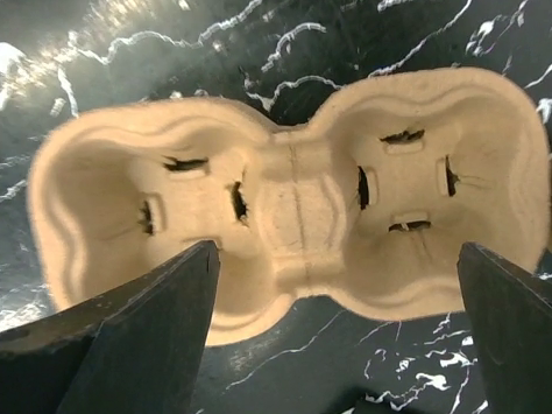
How much more must the gripper move forward for its fingers to be level with the tan moulded-pulp cup carrier at 354,207?
1: 48 millimeters
2: 29 millimeters
3: 79 millimeters
=> 1
